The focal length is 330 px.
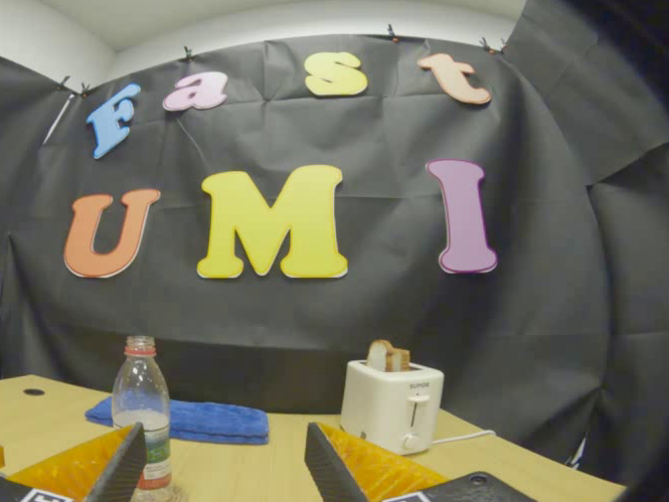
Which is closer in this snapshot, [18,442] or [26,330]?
[18,442]

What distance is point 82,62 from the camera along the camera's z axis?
1.34 m

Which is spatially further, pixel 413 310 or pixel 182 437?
pixel 413 310

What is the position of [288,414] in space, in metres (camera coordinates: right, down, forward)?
(-0.083, 0.424, 0.653)

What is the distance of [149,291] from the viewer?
71.4 centimetres

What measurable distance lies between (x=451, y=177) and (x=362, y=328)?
442mm

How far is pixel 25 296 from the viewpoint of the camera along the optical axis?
2.274ft

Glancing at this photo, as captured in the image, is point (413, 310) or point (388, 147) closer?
point (413, 310)

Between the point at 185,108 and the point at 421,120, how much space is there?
76.8 cm

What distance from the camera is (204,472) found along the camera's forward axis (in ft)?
1.08

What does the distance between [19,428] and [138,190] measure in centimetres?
80.6

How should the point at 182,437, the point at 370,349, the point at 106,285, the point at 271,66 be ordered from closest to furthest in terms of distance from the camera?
the point at 182,437, the point at 370,349, the point at 106,285, the point at 271,66

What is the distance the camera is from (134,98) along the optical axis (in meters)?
1.01

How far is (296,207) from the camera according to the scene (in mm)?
771

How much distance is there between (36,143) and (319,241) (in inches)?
52.98

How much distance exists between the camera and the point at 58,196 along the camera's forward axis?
84.2 centimetres

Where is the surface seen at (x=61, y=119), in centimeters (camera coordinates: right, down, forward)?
(-121.8, -80.9, 103.2)

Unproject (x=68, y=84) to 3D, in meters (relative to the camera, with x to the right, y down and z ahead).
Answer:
(-1.286, -1.130, 1.087)

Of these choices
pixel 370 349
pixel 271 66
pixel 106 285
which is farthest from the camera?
pixel 271 66

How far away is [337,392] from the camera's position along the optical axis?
668 mm

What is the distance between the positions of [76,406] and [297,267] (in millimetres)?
621

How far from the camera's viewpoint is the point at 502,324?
0.65 metres

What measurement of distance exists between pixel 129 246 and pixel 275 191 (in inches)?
17.25
